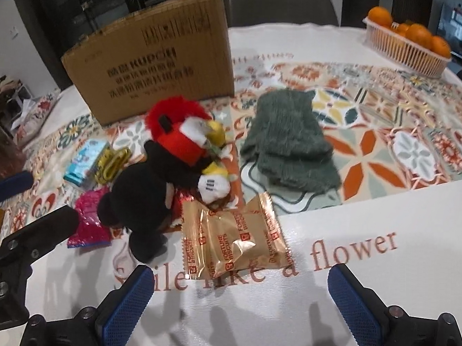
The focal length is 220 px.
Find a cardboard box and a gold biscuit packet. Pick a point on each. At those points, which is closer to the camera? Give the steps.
Cardboard box: at (166, 49), depth ≈ 20.7 cm
Gold biscuit packet: at (221, 241), depth ≈ 15.6 cm
Comparison: 15.6 < 20.7
Closer: gold biscuit packet
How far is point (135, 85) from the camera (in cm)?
24.6
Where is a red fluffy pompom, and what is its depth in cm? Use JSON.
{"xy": [176, 108], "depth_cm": 19.6}
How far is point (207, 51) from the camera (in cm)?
21.8
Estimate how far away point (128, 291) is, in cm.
8.3
